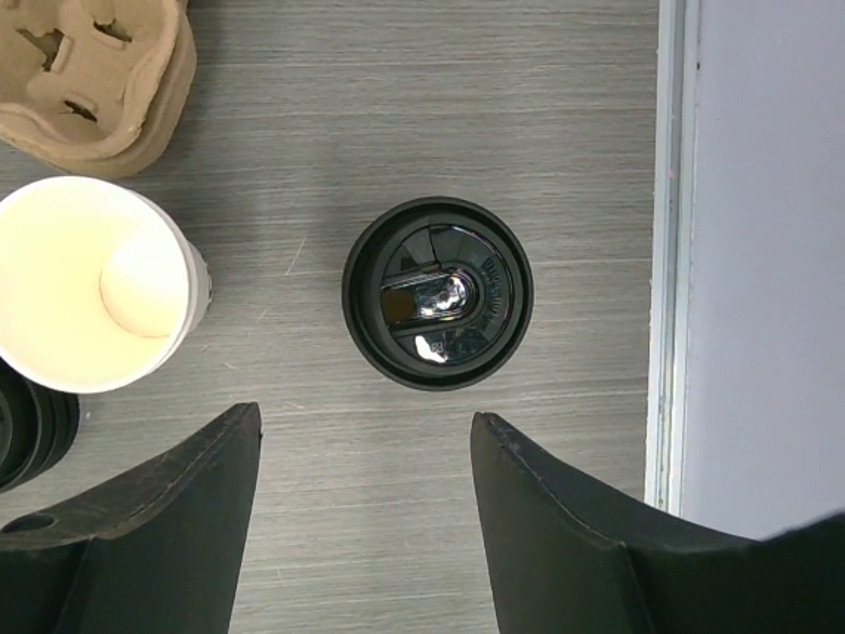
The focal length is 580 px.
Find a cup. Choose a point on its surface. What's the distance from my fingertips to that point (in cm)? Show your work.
Where the fingertips would meet: at (362, 425), depth ≈ 14.9 cm
Cup: at (91, 288), depth ≈ 32.7 cm
Forward = object depth - fingertip depth = 32.7 - 14.9 = 17.8 cm
Right of the fingertips ≈ -15.8 cm
Down from the fingertips ≈ -5.6 cm
Straight-line distance = √(forward² + right² + down²) = √(17.8² + (-15.8)² + (-5.6)²) = 24.5 cm
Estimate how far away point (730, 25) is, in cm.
36.8
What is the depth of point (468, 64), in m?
0.363
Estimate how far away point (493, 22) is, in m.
0.362
